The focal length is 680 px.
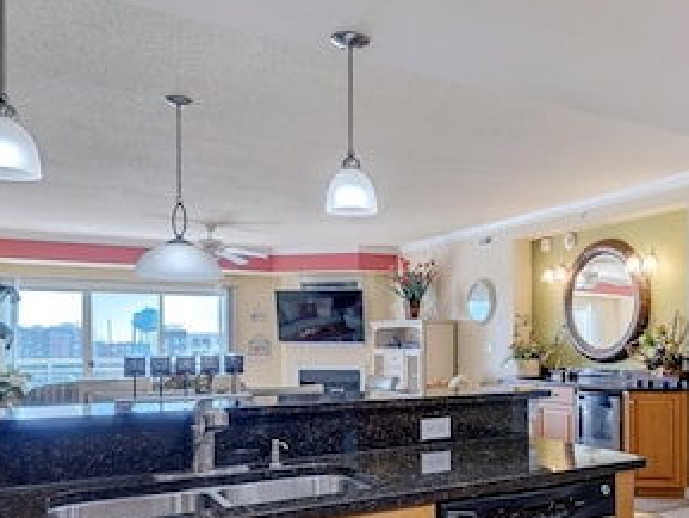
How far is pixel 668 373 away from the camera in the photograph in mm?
4910

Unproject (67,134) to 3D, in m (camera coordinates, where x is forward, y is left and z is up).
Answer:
(4.65, 1.59, 0.71)

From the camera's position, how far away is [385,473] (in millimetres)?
1948

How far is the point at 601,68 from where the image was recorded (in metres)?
2.42

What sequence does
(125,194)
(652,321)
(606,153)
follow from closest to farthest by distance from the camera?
(606,153) < (652,321) < (125,194)

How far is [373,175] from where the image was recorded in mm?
5308

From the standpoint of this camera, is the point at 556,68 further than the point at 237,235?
No

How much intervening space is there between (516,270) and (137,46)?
15.2 ft

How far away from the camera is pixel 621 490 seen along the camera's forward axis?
1915 mm

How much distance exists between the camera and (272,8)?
223 centimetres

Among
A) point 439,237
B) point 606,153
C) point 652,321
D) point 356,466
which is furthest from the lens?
point 439,237

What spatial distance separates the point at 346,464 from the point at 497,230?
18.0ft

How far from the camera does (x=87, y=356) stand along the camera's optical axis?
357 inches

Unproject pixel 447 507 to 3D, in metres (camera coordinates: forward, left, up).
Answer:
(1.70, -0.27, -0.65)

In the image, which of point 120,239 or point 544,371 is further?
point 120,239

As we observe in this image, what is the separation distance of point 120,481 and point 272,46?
1904 mm

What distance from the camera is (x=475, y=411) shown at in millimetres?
2494

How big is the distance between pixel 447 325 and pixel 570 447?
5627mm

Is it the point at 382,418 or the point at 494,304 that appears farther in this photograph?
the point at 494,304

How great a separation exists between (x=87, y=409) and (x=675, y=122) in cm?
264

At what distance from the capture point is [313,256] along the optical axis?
9.52 metres

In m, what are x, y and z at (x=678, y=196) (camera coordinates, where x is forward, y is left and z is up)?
(5.00, -2.62, 0.50)

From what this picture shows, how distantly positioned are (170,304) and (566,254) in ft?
17.4
